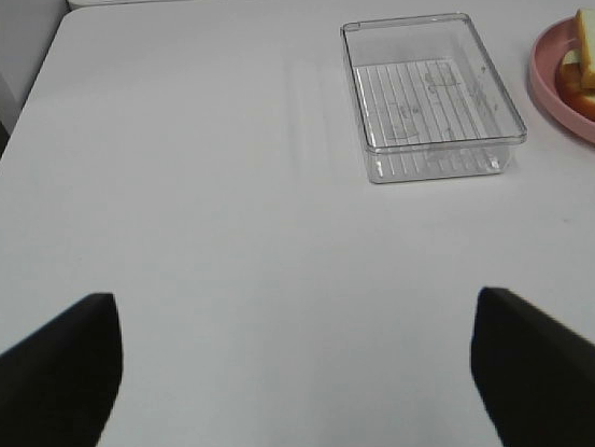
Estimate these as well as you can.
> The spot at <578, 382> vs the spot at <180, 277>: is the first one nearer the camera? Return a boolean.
true
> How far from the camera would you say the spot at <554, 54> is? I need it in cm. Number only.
55.8
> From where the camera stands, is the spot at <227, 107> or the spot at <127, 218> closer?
spot at <127, 218>
